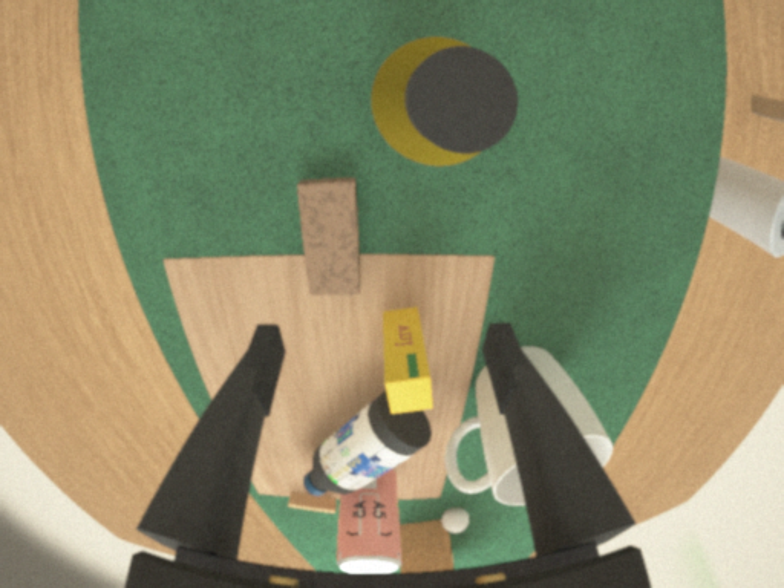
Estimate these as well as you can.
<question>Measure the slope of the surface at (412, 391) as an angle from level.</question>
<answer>0°</answer>
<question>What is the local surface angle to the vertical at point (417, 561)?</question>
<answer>0°</answer>
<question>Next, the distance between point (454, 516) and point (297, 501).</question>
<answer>21.9 centimetres</answer>
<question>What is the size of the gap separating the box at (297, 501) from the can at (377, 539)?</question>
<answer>5.2 centimetres</answer>
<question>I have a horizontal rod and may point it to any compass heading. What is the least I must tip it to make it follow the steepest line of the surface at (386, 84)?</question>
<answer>64°</answer>
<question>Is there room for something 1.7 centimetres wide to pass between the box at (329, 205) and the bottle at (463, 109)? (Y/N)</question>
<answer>Y</answer>
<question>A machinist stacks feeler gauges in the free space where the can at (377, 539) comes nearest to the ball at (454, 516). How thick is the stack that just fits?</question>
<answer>12.3 centimetres</answer>
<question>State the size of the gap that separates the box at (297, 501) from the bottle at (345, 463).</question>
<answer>8.4 centimetres</answer>
